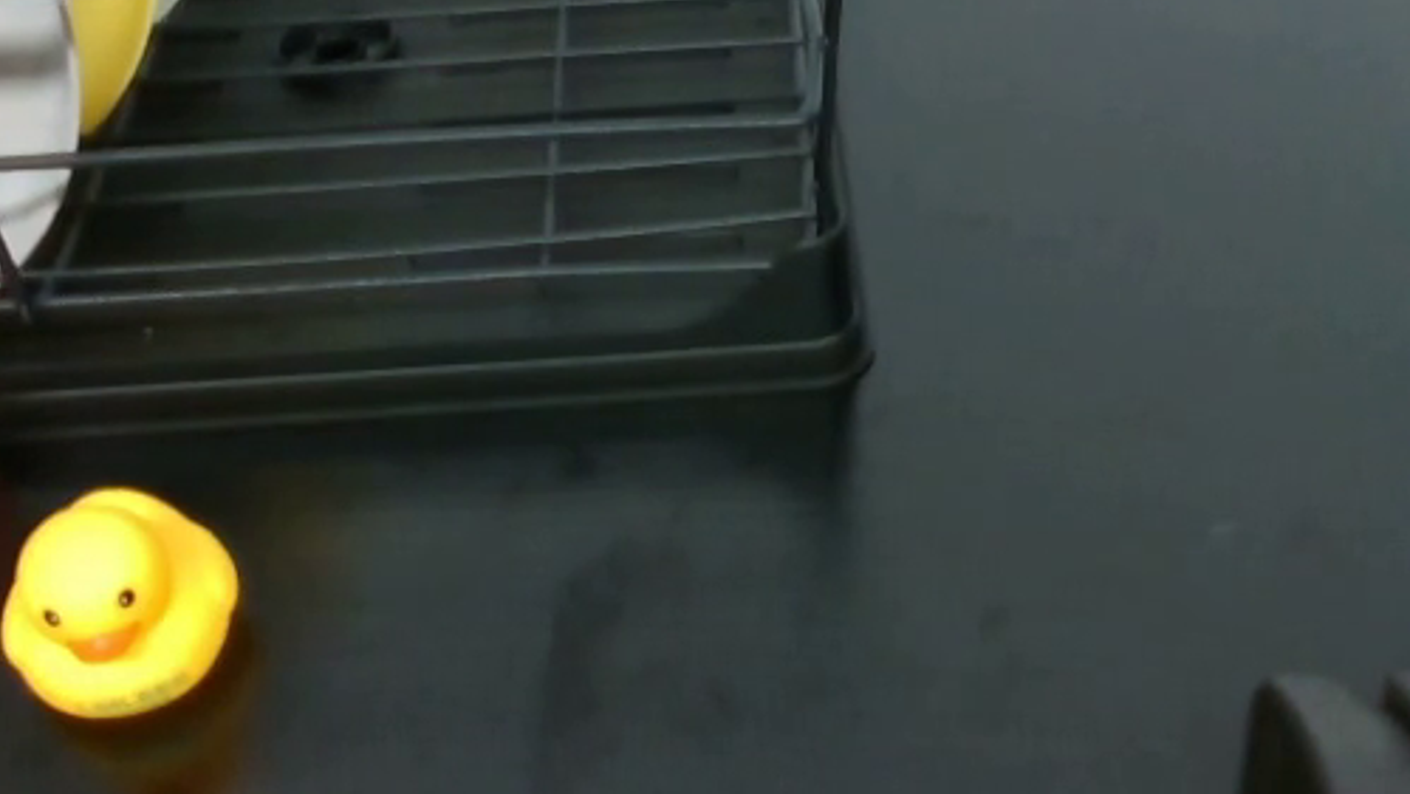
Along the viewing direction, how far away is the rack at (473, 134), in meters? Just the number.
0.472

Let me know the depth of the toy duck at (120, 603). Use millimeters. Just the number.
352

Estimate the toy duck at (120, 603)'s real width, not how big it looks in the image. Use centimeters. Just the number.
4.6

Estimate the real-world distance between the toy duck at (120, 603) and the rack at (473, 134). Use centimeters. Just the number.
17.3

